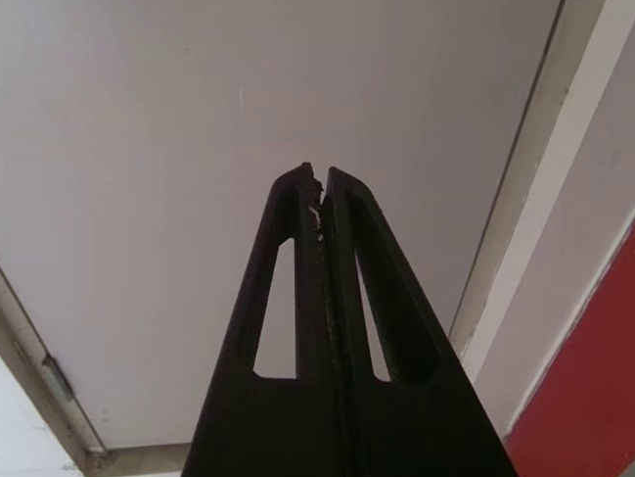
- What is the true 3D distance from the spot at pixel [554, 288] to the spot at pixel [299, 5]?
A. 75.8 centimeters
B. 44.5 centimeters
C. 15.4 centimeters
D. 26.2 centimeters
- B.
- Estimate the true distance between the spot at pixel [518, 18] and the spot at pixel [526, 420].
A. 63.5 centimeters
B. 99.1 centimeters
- A.
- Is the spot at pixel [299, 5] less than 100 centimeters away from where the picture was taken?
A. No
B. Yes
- B.
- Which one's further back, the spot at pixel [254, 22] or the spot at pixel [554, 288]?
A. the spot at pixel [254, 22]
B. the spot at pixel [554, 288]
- B.
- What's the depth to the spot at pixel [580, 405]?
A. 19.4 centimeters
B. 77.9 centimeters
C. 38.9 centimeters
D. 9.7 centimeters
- B.
